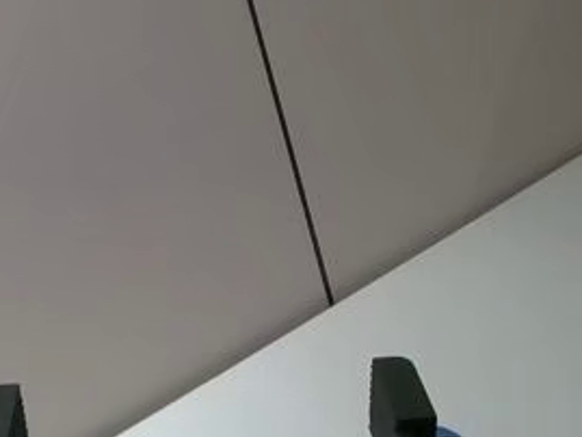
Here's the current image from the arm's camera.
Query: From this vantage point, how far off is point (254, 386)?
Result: Looks like 567 millimeters.
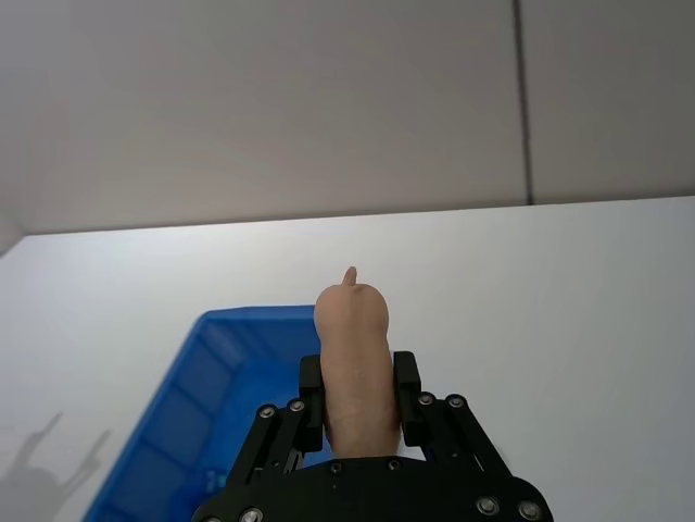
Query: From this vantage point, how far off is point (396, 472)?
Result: Looks like 109 millimeters.
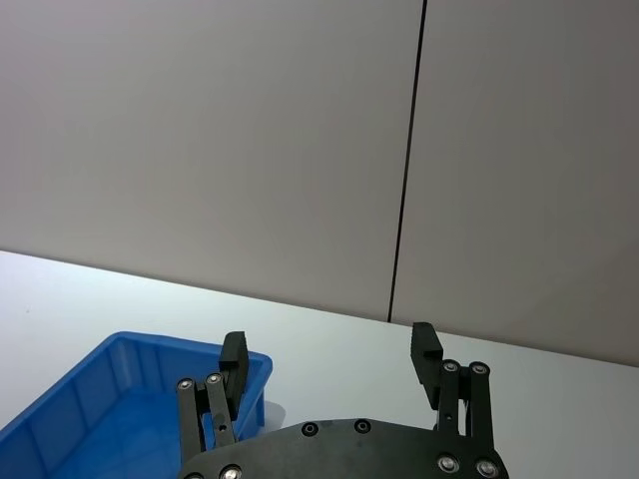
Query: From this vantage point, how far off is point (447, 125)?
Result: Looks like 455 millimeters.
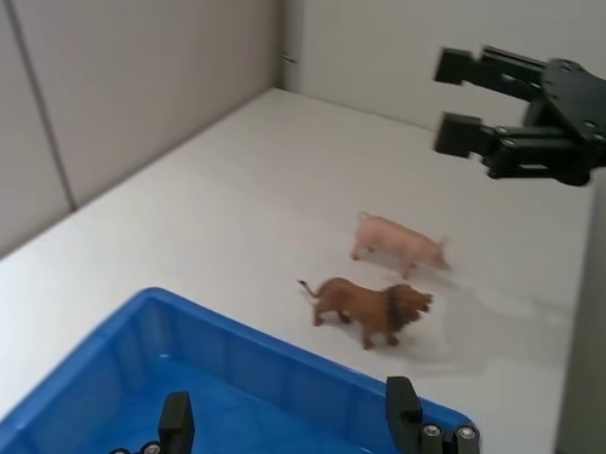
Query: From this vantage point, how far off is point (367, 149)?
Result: Looks like 671 millimeters.
